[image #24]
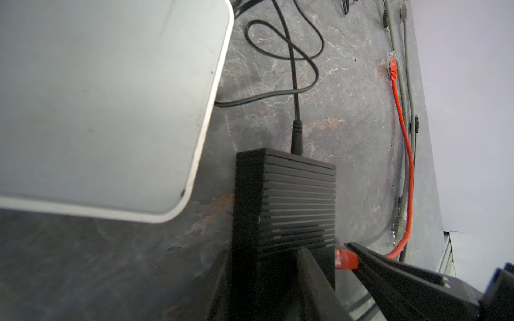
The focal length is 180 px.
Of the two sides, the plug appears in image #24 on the right.
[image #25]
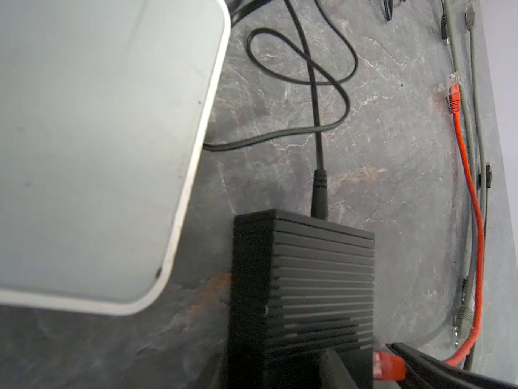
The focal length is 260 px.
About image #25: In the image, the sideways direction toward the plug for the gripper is right.
